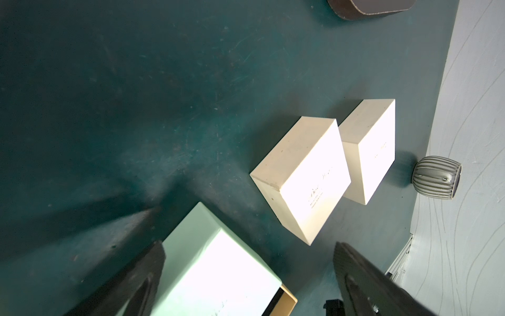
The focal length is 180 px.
- delta to the mint sleeve at (218, 259) (gripper frame): 0.7 inches left, 0.4 inches down, 0.1 inches forward.
